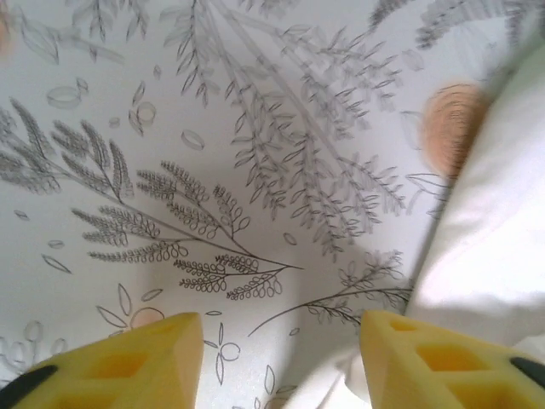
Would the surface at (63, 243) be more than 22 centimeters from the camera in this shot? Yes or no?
No
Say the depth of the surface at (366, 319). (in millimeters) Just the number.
89
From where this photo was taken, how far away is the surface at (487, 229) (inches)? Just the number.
5.5
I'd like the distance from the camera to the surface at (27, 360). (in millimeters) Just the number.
99
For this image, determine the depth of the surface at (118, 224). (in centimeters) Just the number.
10.4
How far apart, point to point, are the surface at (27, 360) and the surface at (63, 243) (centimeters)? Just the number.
3.7
